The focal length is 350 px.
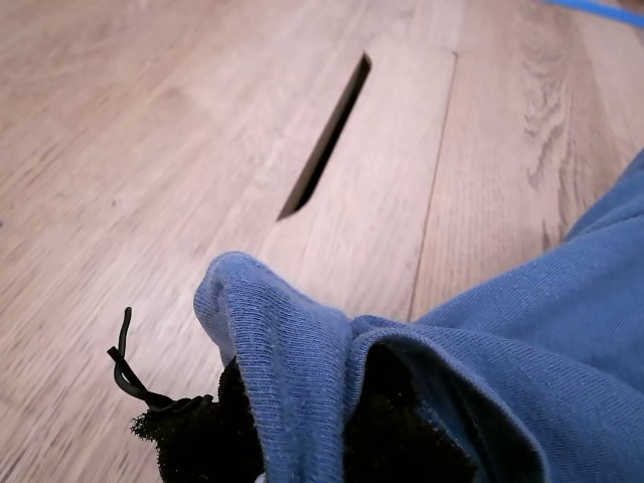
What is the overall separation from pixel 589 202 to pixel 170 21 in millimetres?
395

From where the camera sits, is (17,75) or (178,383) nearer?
(178,383)

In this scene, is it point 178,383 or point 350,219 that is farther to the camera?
point 350,219

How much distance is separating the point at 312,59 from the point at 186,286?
0.24 meters

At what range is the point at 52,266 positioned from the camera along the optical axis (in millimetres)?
180

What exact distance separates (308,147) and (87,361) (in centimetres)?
17.9

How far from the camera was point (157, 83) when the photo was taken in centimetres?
28.3

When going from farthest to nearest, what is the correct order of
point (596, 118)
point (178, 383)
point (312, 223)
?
point (596, 118), point (312, 223), point (178, 383)

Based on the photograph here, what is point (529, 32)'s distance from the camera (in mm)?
379

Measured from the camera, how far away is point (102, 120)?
0.824 feet

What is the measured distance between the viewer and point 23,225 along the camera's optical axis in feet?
0.63

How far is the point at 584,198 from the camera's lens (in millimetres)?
231

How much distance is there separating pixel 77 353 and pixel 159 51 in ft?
0.89

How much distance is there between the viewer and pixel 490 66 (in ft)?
1.08

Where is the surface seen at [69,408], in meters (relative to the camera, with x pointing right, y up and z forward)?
(-0.103, -0.070, 0.141)

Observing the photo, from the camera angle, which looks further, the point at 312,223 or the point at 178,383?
the point at 312,223

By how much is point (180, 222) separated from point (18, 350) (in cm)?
9.3

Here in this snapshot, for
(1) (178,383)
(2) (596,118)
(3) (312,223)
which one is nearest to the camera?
(1) (178,383)

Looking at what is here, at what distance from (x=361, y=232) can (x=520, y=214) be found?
0.338 feet

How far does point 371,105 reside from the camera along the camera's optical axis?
0.28m

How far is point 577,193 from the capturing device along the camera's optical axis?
23.3 cm

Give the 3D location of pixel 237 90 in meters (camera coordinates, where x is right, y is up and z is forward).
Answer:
(-0.070, 0.120, 0.285)

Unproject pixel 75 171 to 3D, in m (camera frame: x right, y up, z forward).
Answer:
(-0.156, 0.042, 0.220)
